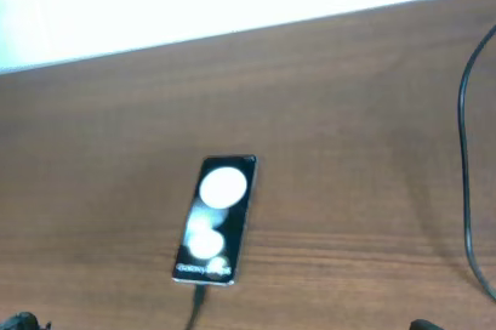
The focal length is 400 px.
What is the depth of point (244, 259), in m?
0.411
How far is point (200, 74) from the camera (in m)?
0.611
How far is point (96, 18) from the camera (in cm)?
67.1
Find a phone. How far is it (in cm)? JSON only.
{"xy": [211, 240], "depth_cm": 43.0}
